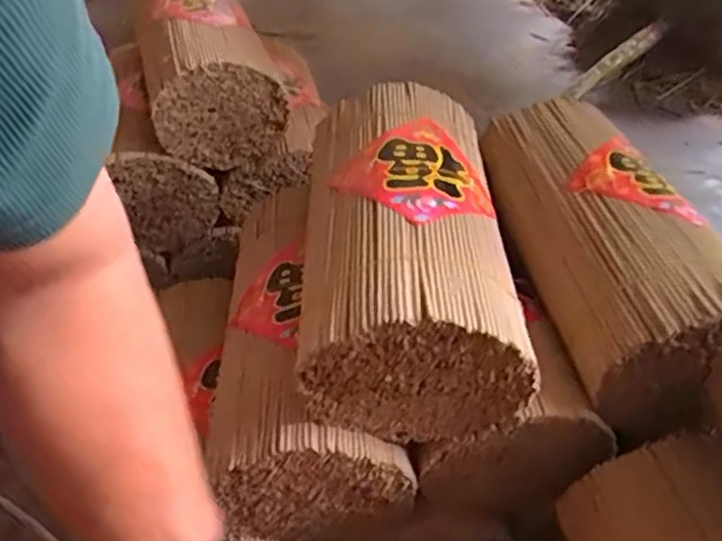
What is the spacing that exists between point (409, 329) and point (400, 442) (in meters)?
0.114

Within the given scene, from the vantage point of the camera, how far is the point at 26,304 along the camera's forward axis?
307mm

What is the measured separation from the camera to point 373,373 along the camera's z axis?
0.424 metres

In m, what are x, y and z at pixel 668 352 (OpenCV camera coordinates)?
(0.201, 0.053, 0.443)

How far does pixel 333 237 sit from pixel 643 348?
219 mm

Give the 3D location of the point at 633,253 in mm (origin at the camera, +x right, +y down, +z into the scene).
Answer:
(202, -13, 503)

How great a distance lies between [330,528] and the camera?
510mm

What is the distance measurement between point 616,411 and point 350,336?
0.713 ft

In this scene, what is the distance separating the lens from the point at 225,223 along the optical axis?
796 mm

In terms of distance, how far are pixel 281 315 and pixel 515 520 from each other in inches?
9.56

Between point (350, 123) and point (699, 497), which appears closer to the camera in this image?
point (699, 497)

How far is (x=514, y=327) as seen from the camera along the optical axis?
0.424 metres

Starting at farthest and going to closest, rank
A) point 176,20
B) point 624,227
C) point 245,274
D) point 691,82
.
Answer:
point 691,82 → point 176,20 → point 245,274 → point 624,227

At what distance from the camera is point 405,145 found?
547mm

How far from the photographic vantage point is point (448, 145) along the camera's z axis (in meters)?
0.573

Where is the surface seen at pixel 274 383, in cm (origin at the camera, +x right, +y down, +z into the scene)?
(-6.6, 8.6, 53.3)

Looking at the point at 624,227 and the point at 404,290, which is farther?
the point at 624,227

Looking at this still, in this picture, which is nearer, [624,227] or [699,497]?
[699,497]

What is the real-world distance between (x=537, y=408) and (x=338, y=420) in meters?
0.132

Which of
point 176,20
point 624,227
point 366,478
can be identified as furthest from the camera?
point 176,20

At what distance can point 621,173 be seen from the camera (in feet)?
1.865

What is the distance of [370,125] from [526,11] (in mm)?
1264

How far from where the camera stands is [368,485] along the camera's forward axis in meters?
0.473
